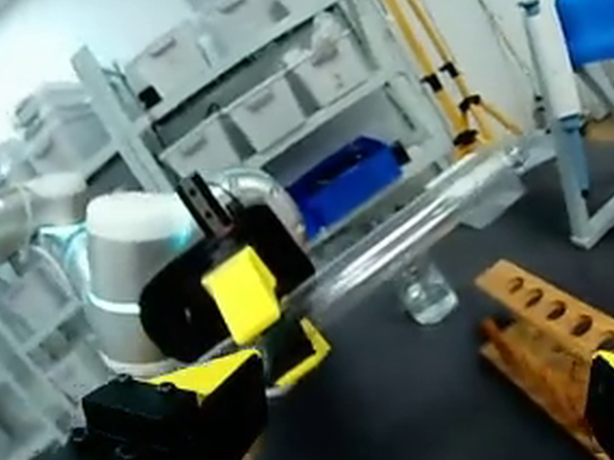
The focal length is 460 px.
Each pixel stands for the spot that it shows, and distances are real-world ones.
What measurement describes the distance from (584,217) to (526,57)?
8.150 ft

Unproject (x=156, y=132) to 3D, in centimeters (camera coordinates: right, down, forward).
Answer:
(-78.3, -46.8, 220.3)

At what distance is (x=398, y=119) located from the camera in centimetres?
242.9

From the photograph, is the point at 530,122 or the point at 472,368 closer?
the point at 472,368

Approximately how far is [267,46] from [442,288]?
186.3 centimetres

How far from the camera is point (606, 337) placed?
0.795ft

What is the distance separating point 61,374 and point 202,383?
2372 millimetres

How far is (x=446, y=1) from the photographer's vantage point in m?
2.304

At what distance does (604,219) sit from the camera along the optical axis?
1.448ft

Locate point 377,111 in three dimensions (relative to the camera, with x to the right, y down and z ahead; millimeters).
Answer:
(371, -649, 2415)

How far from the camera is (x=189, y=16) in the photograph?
2207 millimetres

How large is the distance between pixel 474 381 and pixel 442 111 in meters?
1.722

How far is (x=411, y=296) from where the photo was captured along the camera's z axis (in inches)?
20.62

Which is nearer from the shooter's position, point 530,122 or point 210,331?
point 210,331

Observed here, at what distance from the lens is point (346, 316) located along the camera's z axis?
69.3 cm

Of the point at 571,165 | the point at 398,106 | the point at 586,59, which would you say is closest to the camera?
the point at 586,59

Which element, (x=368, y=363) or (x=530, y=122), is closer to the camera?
(x=368, y=363)

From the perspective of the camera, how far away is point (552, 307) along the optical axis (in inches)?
11.94

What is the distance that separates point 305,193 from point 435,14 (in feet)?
4.174

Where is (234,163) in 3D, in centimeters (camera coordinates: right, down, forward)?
(-30.7, -27.1, 187.7)

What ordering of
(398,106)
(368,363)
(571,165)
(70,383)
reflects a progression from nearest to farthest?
(571,165)
(368,363)
(70,383)
(398,106)

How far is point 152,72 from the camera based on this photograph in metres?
1.765

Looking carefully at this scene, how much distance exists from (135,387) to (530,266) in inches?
20.01
